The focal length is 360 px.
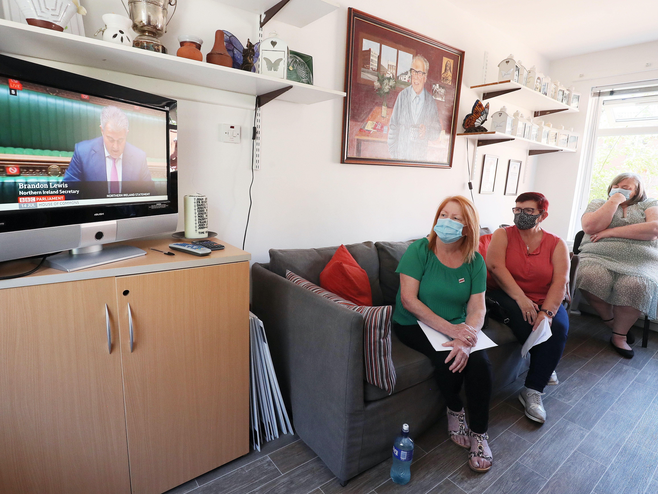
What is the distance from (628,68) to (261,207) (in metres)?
4.00

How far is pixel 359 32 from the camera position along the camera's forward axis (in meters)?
2.23

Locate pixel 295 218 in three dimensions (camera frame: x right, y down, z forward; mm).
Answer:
(-202, -176, 2215)

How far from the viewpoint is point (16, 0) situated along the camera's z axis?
3.59 ft

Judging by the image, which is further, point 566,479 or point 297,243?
point 297,243

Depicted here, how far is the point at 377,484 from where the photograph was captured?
59.6 inches

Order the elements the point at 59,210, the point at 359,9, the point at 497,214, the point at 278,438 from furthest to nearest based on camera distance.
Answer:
the point at 497,214, the point at 359,9, the point at 278,438, the point at 59,210

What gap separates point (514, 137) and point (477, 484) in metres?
2.63

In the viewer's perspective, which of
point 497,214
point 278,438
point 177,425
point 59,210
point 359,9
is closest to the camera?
point 59,210

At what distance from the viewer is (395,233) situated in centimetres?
284

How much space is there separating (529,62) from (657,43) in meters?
1.08

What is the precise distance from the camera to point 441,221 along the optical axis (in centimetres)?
180

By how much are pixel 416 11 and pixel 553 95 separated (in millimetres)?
1854

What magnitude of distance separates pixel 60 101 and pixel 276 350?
1.33m

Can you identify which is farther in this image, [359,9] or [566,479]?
[359,9]

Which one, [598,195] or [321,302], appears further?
[598,195]

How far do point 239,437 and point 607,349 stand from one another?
2914 mm

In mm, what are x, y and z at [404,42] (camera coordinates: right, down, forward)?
(510, -1385, 2470)

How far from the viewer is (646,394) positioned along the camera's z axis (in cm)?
227

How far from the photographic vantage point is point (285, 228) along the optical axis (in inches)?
85.7

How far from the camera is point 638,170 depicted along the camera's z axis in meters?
3.79

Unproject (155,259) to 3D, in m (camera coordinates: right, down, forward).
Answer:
(-0.62, 0.04, 1.30)

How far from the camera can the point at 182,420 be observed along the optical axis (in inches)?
54.9
